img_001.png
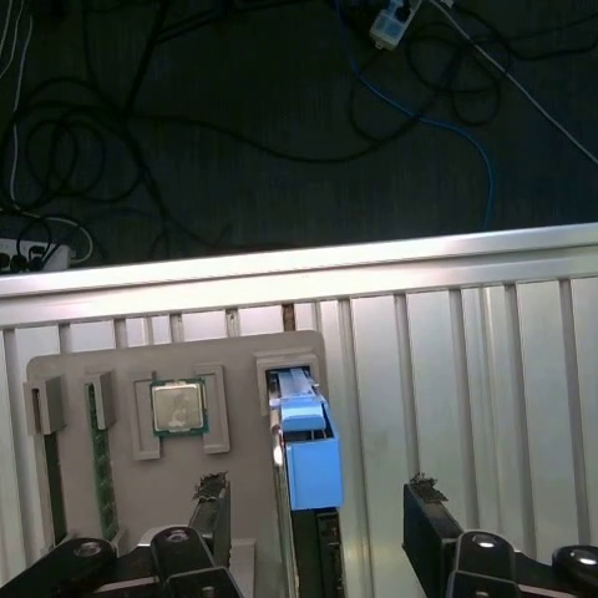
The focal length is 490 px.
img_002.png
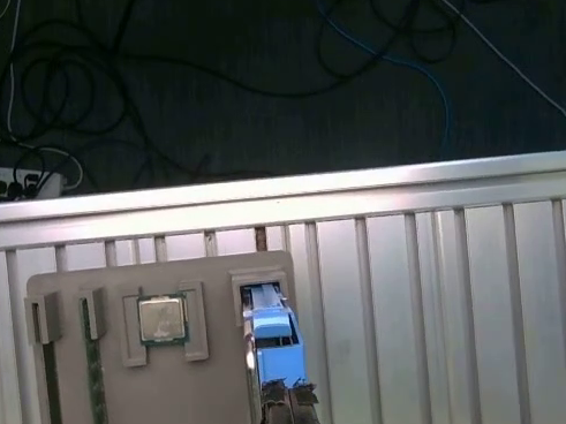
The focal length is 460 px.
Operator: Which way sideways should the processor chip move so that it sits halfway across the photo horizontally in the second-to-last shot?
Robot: Right
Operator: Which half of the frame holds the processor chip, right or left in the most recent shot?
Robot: Left
